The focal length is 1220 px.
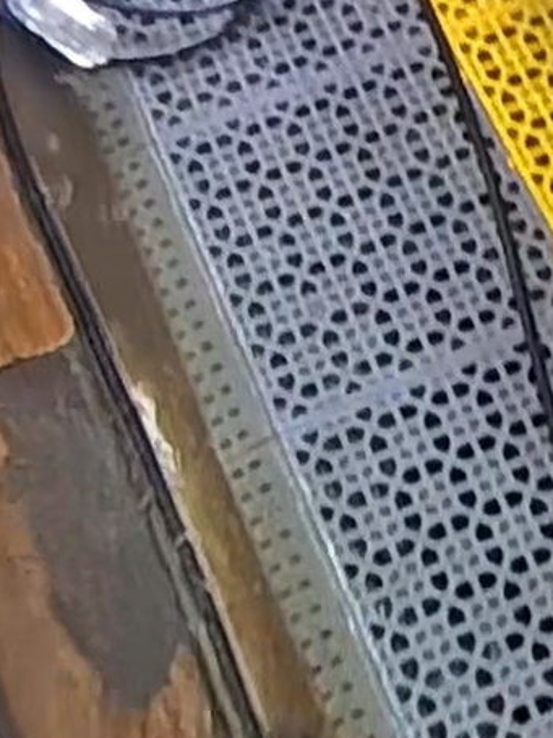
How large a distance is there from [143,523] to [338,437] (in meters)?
0.23

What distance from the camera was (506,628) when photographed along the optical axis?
1.35 metres

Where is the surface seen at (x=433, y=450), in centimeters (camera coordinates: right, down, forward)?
(17.6, 8.9, 138.8)

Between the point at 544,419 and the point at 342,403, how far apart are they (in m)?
0.23

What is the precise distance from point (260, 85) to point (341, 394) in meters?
0.39

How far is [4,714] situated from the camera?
134.7 cm

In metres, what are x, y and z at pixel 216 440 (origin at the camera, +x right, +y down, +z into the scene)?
(-0.067, 0.078, 1.402)

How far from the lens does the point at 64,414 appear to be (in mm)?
1416

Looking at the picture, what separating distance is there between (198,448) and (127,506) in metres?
0.10

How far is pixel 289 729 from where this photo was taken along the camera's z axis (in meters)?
1.34

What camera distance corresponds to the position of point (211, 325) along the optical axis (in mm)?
1439

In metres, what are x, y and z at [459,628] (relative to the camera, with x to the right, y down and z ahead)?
(0.196, 0.273, 1.352)

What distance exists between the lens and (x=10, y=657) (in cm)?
136.2

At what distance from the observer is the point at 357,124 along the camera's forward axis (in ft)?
4.76

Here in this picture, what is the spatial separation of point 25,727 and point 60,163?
0.61 meters

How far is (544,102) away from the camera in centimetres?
145.9

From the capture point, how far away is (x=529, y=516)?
4.522 feet

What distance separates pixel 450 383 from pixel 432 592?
0.23 metres
